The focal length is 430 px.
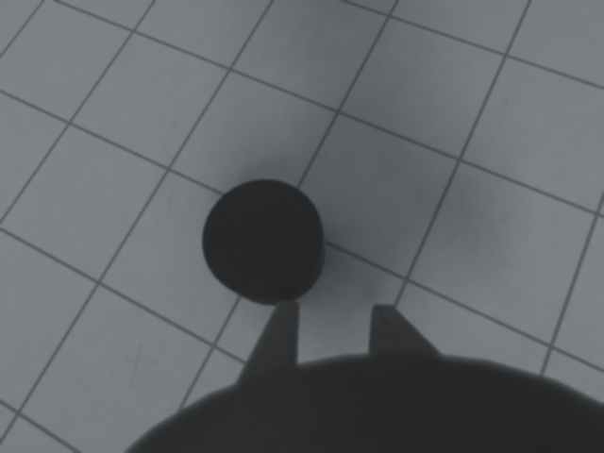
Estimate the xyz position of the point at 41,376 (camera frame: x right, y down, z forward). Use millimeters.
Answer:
(-86, 49, 140)

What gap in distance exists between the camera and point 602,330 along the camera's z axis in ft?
0.43

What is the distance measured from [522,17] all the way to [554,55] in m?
0.02

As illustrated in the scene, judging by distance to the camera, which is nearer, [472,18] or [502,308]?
[502,308]

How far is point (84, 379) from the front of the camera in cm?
13.9

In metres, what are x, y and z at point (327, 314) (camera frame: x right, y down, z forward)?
(0.008, 0.029, 0.138)

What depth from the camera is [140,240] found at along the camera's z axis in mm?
151

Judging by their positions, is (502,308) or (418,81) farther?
(418,81)

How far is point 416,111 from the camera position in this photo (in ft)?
0.51

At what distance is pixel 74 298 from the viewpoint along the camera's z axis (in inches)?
5.78

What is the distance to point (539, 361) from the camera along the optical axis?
0.13 metres

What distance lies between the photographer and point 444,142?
0.498 ft

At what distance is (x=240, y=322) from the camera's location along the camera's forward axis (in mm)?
140

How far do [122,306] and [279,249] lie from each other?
0.204 feet

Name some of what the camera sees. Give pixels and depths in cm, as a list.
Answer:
- cylinder (264, 242): 12.4 cm

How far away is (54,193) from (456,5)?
0.559 ft

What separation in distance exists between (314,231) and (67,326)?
91 millimetres
